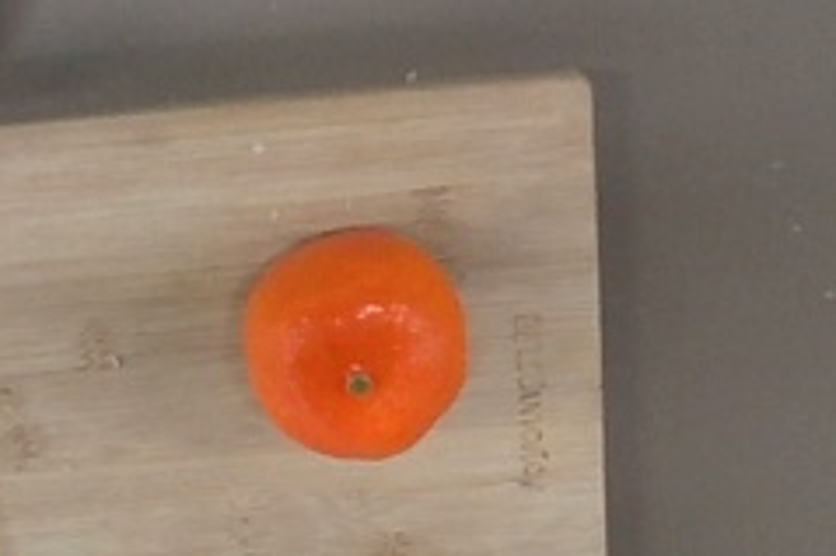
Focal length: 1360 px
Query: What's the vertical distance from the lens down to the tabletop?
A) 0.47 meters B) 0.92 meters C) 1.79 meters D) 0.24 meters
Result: A
